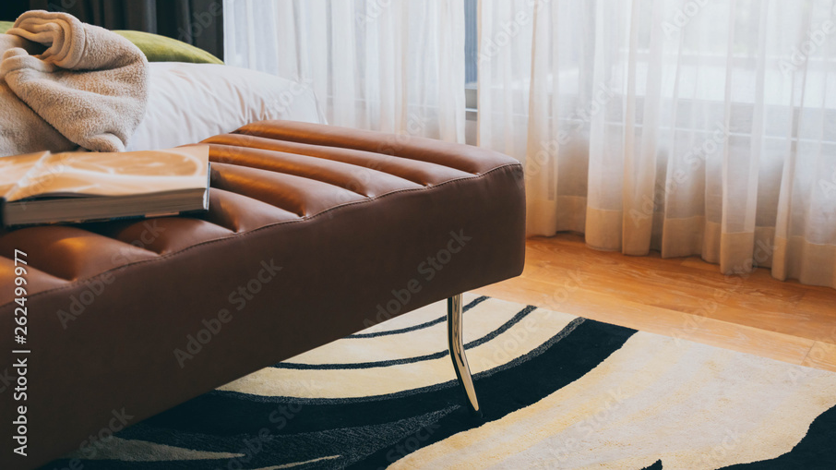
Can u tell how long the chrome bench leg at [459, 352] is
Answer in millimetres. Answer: 195 mm.
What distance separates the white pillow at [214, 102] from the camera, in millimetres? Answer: 1951 mm.
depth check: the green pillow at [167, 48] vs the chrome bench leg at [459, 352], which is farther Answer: The green pillow.
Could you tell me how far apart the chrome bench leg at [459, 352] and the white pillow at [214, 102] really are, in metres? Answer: 0.692 m.
